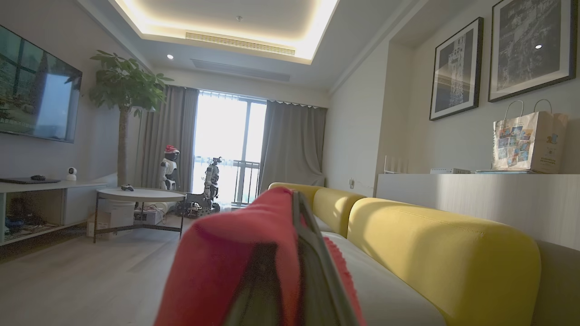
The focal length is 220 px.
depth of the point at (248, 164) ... 3.99 metres
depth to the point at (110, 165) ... 2.73 metres
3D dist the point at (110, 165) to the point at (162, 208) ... 0.81 metres
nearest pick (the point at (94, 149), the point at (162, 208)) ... the point at (94, 149)
